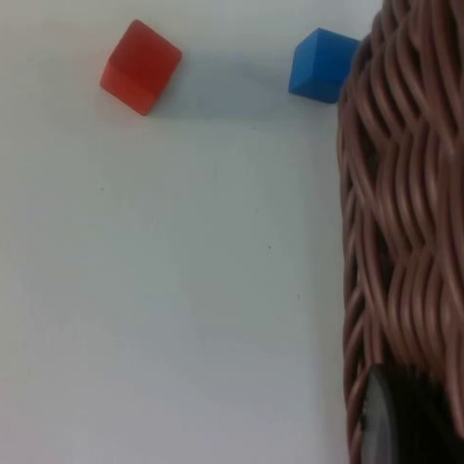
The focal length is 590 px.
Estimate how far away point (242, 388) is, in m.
0.315
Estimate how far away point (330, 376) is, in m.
0.334
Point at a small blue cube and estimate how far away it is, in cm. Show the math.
Location: (324, 64)
Endpoints: (310, 98), (331, 32)
Size in the image = √((331 − 310)² + (98 − 32)²) = 69 px
True size ≈ 3.7 cm
Distance from the camera = focal length × true size ÷ size in the image = 590 × 3.7 ÷ 69 = 31.6 cm
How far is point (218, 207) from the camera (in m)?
0.327
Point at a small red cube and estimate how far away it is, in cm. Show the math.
Location: (140, 66)
Endpoints: (119, 99), (161, 36)
Size in the image = √((161 − 119)² + (99 − 36)²) = 76 px
True size ≈ 3.8 cm
Distance from the camera = focal length × true size ÷ size in the image = 590 × 3.8 ÷ 76 = 29.5 cm
